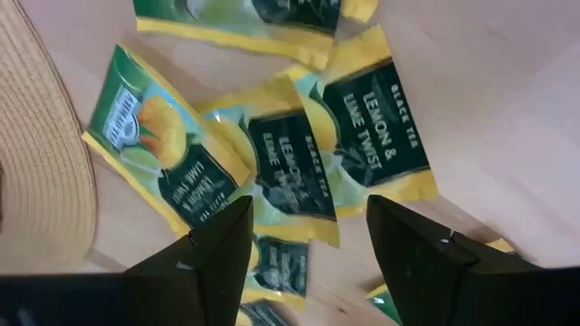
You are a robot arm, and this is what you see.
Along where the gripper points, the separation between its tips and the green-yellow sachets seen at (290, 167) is 2cm.
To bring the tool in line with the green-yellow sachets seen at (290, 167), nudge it left.
